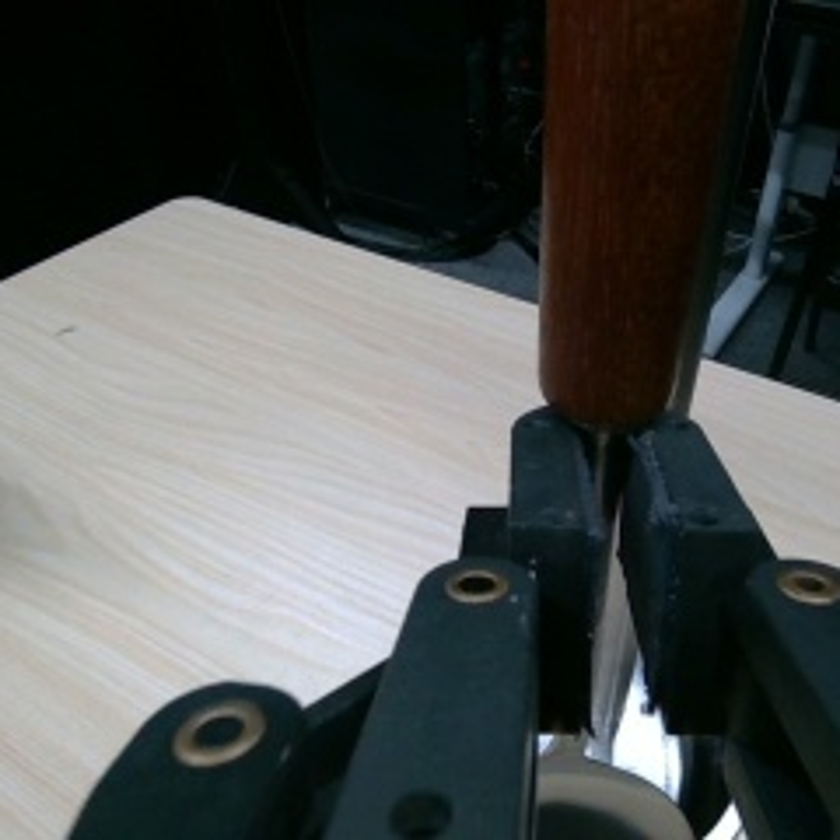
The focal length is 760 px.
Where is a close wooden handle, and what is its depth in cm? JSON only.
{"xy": [642, 54], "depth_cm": 7.0}
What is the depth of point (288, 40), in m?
1.66
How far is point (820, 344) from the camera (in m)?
1.71
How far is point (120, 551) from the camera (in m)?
0.44
